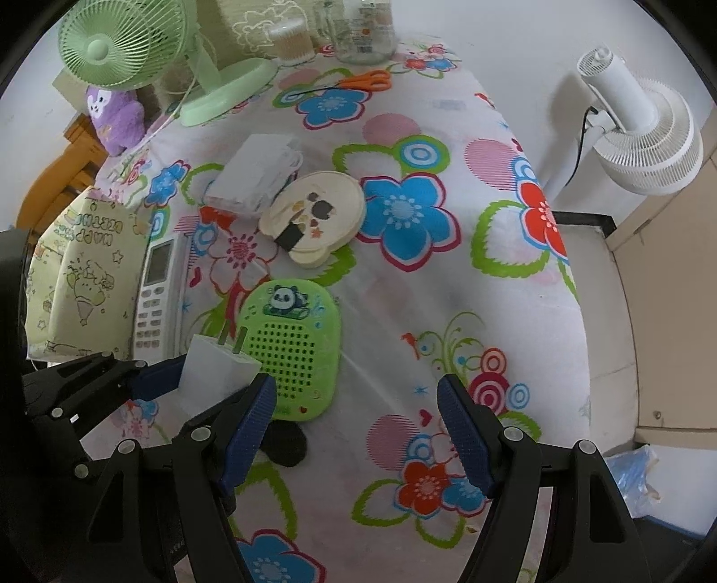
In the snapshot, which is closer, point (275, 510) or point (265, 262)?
point (275, 510)

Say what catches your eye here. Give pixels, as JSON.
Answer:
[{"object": "green desk fan", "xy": [148, 54]}, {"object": "glass jar", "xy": [363, 32]}, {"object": "white floor fan", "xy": [641, 130]}, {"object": "cotton swab tub", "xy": [291, 40]}]

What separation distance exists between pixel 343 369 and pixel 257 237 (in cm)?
12.4

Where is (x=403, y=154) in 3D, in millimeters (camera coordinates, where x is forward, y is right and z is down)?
(205, 40, -128)

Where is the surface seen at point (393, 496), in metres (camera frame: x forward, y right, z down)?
(0.141, 0.023, 0.117)

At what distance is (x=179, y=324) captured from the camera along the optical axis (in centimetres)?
19.7

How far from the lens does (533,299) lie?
15.8 cm

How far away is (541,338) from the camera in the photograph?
5.93 inches

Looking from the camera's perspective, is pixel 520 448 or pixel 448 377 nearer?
pixel 520 448

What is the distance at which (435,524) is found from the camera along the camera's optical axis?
130mm

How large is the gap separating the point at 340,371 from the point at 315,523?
109mm

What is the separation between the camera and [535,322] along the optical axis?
0.505ft

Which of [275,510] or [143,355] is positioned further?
[143,355]

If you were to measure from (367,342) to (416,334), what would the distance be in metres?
0.031

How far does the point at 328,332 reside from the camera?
0.166 meters

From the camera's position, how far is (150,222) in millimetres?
241

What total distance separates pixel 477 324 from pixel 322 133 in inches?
8.59

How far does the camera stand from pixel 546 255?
164mm
